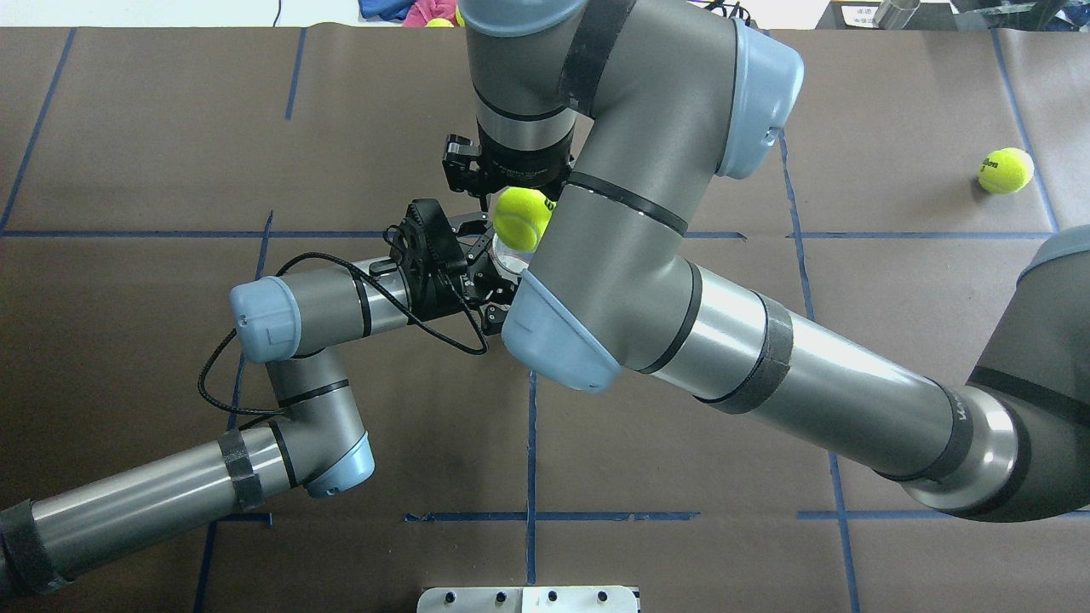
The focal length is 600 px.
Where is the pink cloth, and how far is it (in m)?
(424, 11), 1.159 m
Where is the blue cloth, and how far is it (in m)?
(396, 10), 1.172 m
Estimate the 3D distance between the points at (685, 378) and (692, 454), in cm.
47.1
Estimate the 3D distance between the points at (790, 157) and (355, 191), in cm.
68.8
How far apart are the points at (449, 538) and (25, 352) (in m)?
0.64
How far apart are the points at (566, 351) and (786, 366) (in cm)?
13.6
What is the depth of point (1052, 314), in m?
0.44
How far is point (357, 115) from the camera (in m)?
0.97
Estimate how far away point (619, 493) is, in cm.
76.5
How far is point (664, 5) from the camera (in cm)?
31.1
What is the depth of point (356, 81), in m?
0.99
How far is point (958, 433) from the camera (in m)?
0.40
